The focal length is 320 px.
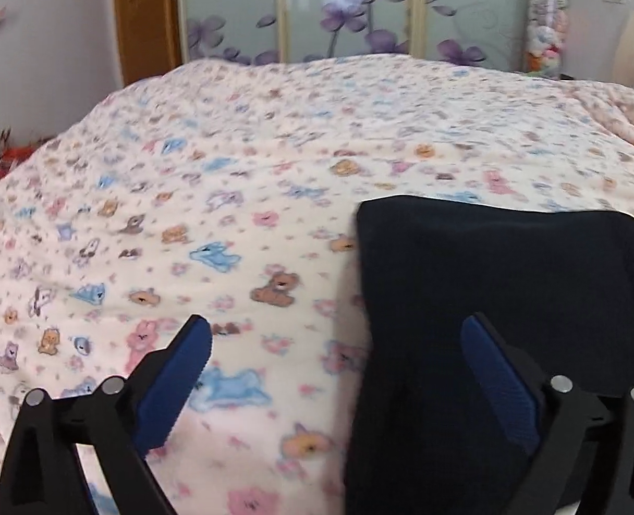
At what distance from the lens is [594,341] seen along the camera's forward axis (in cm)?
14.1

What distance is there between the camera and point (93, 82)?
1998 mm

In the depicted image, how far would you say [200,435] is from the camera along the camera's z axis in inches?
6.26

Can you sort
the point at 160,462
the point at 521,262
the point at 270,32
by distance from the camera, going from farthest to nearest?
the point at 270,32 > the point at 521,262 > the point at 160,462

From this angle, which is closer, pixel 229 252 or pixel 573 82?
pixel 229 252

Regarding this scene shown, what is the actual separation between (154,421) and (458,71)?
3.585ft

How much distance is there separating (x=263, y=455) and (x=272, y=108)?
591mm

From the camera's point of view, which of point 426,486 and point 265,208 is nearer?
point 426,486

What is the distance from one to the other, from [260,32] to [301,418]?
6.997 ft

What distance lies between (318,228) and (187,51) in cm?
218.9

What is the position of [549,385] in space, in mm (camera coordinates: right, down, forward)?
(59, 35, 62)

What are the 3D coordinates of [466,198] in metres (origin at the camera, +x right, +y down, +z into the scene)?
(0.161, -0.062, 0.316)

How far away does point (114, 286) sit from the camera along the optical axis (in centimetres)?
24.8

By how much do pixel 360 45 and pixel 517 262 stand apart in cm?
194.1

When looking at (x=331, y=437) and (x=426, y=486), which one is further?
(x=331, y=437)

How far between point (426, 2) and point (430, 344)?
2055mm

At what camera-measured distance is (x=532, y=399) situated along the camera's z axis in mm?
61

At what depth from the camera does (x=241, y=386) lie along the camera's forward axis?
0.178 meters

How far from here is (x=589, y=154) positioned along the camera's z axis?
41.4 cm

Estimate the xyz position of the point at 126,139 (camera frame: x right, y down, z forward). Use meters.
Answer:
(-0.361, -0.210, 0.495)

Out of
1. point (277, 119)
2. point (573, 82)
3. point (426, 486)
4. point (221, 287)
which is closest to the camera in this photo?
point (426, 486)

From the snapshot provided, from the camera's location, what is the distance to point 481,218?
227 millimetres

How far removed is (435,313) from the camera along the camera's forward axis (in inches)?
6.87
